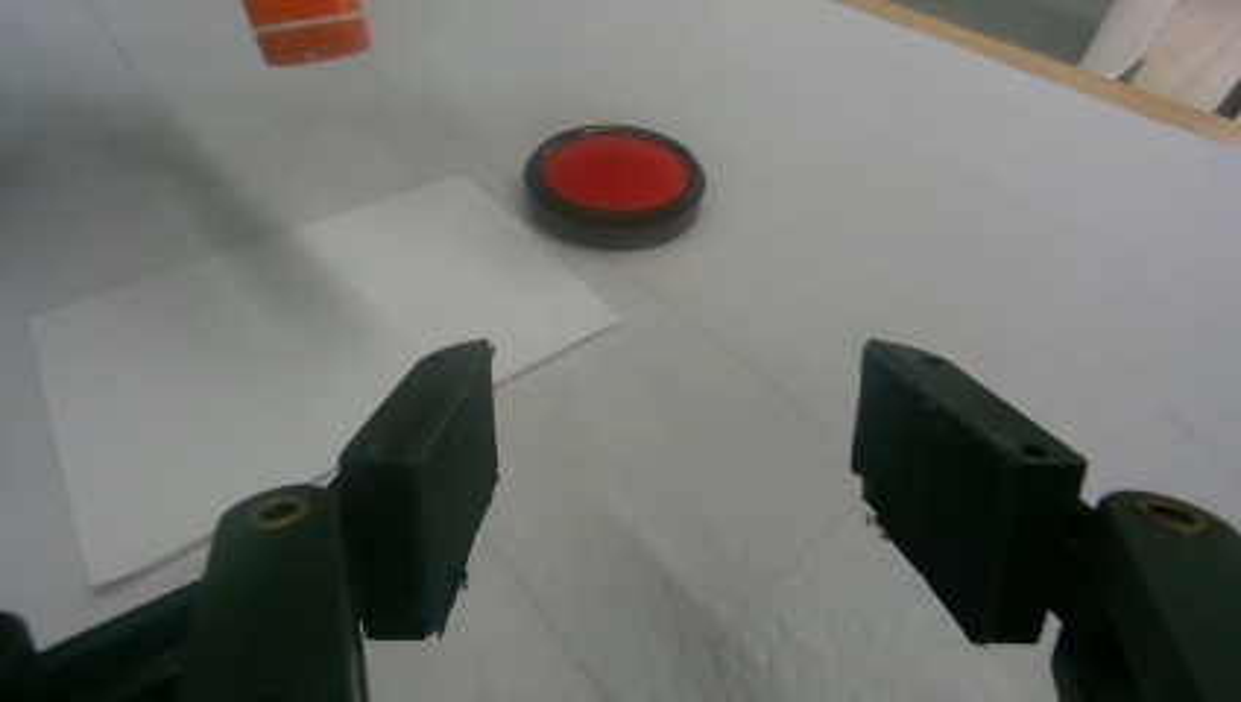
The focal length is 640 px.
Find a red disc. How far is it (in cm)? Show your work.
Position in the image: (613, 171)
Endpoints: (542, 174), (689, 174)
Size in pixels = 689 - 542 = 147 px
Physical size ≈ 5.6 cm
Distance from the camera = focal length × physical size / size in pixels = 640 × 5.6 / 147 = 24.4 cm
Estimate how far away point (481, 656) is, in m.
0.133
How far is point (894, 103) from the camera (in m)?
0.321
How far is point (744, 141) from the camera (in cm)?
28.7
